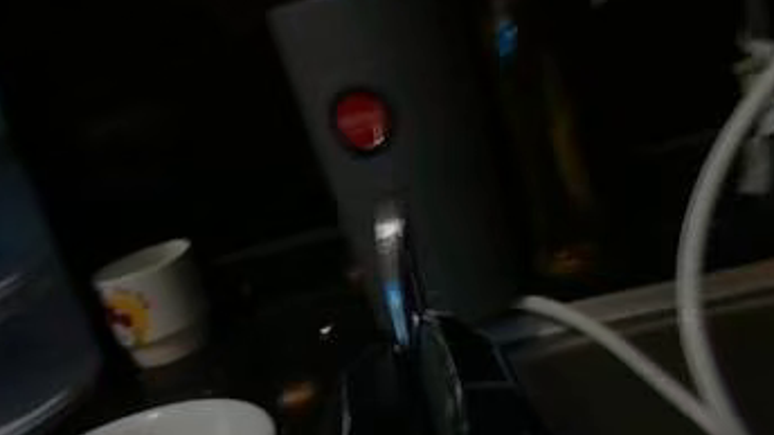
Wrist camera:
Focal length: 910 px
The small white cup has a width of 8 cm.
